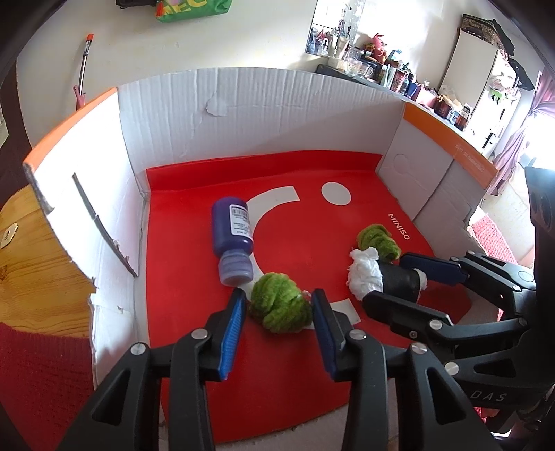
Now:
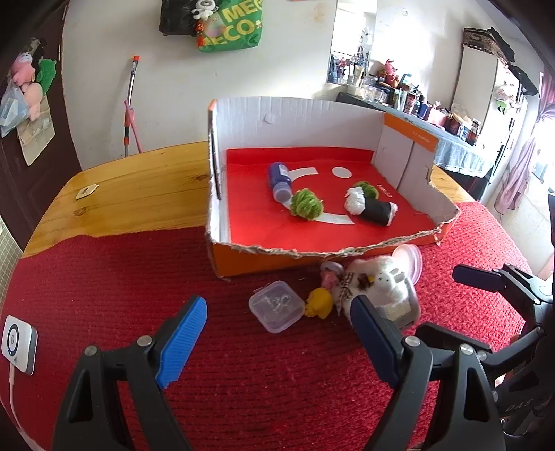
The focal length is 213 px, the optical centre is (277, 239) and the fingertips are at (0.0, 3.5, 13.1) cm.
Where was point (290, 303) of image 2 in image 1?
out of view
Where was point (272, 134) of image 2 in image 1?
[223, 135]
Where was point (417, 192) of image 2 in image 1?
[444, 233]
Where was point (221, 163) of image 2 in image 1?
[139, 194]
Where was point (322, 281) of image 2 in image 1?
out of view
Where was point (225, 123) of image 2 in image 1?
[136, 125]
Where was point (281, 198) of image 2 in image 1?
[235, 283]
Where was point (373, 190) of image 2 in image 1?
[392, 246]
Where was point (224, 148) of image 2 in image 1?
[141, 168]
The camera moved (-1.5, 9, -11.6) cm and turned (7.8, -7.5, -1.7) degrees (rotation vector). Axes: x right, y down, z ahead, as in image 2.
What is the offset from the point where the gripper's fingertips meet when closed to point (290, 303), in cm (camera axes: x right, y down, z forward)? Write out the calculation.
In image 1: out of view, so can't triangulate
Depth ≈ 15.3 cm
Right of the camera = (x − centre x) × depth ÷ focal length = (290 − 277) × 15.3 ÷ 213 = 0.9 cm
Down from the camera = (y − centre y) × depth ÷ focal length = (303 − 239) × 15.3 ÷ 213 = 4.6 cm
From the fingertips = (right, down, depth) − fingertips = (0.9, 4.6, 15.3) − (0.0, 3.5, 13.1) = (0.9, 1.1, 2.2) cm
Between the fingers? no
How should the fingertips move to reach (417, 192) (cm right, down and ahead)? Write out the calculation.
In image 1: (444, 233)
Lens distortion: too large to triangulate
Depth ≈ 25.5 cm
Right of the camera ≈ 20.2 cm
Down from the camera ≈ -6.8 cm
From the fingertips = (right, down, depth) − fingertips = (20.2, -6.8, 25.5) − (0.0, 3.5, 13.1) = (20.2, -10.3, 12.4) cm
Between the fingers? no
